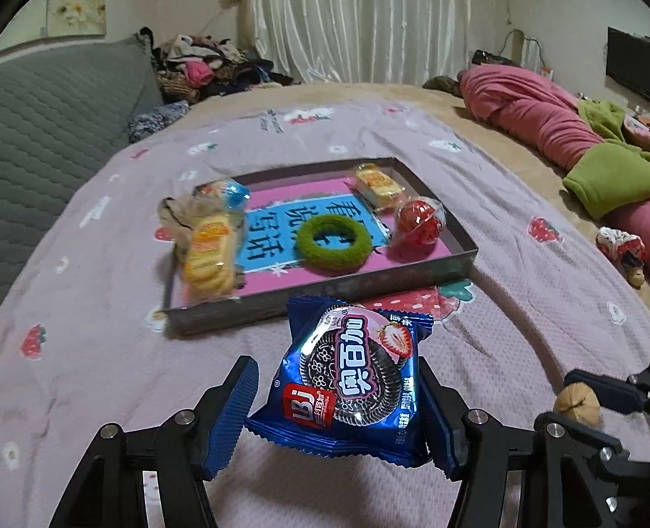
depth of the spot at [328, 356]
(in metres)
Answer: Looks like 0.100 m.
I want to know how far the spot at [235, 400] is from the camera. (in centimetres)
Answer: Approximately 8.9 cm.
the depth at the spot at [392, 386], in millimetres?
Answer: Depth: 91 mm.
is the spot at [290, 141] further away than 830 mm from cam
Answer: no
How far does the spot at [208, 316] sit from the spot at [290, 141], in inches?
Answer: roughly 16.3 in
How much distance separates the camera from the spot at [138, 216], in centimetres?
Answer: It's 37.1 cm away.
